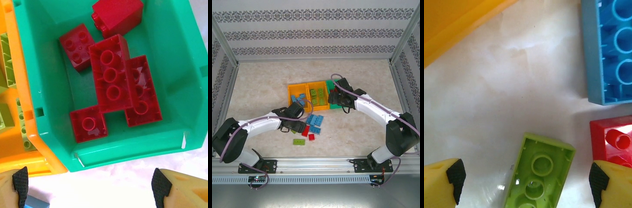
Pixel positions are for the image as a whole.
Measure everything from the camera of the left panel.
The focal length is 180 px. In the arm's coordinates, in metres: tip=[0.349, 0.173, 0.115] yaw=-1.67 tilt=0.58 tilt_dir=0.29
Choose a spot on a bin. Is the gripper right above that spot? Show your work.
Bin: pixel (83, 91)
Spot straight below the gripper: (106, 156)
Error right in the image ≈ -0.030 m
Error up in the image ≈ 0.065 m
Image right, in the arm's axes = (cos(yaw), sin(yaw)) = (cos(-1.67), sin(-1.67)) = (-0.099, -0.995)
Image up, in the arm's axes = (-sin(yaw), cos(yaw)) = (0.995, -0.099)
Move = error right × image right + error up × image up = -0.030 × (-0.099, -0.995) + 0.065 × (0.995, -0.099) = (0.068, 0.023) m
Goal = tip + move = (0.349, 0.173) + (0.068, 0.023) = (0.417, 0.196) m
Distance to move = √(0.068² + 0.023²) = 0.072 m
Lined up (within 0.02 m)? 0.072 ≥ 0.02, so no
